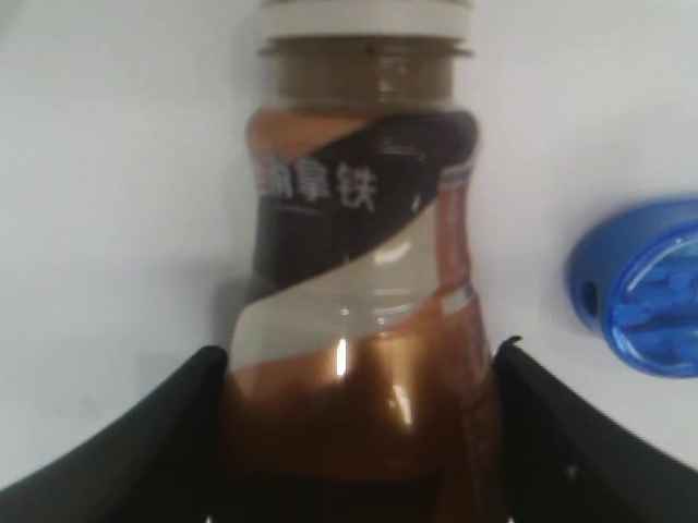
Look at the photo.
To line up with the blue pencil sharpener at pixel column 634, row 267, the gripper must shift right.
The bottle at pixel column 362, row 408 is located 4.4 centimeters from the end effector's fingertips.
